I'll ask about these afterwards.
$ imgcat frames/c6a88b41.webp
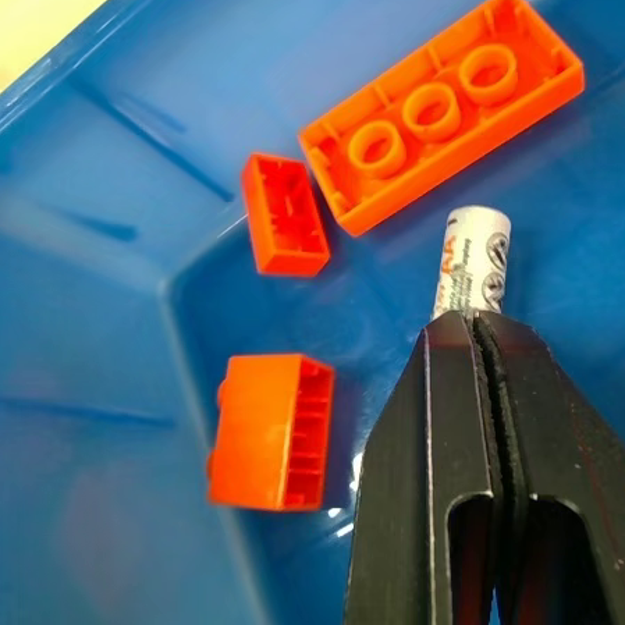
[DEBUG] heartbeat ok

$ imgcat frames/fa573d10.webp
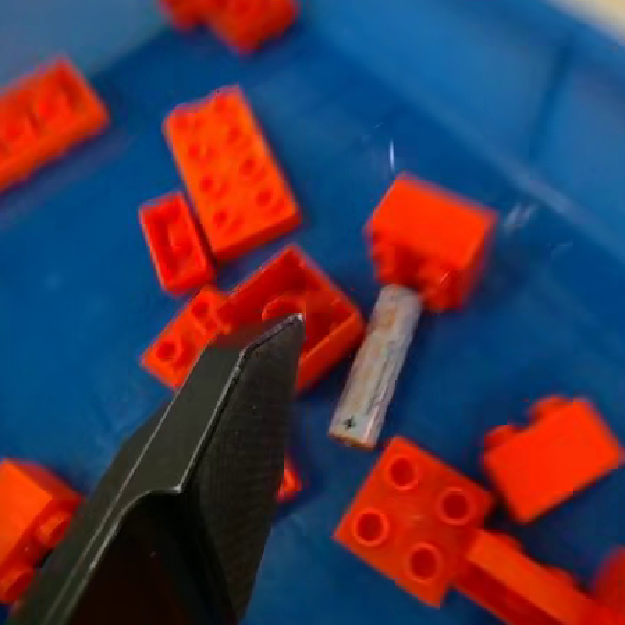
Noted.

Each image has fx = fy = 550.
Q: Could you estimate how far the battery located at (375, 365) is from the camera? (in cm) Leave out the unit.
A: 15.6
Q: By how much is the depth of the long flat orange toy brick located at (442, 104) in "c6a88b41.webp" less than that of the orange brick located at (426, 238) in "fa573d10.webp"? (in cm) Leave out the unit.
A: 2.2
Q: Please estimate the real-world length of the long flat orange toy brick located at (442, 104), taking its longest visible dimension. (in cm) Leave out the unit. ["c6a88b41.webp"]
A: 6.3
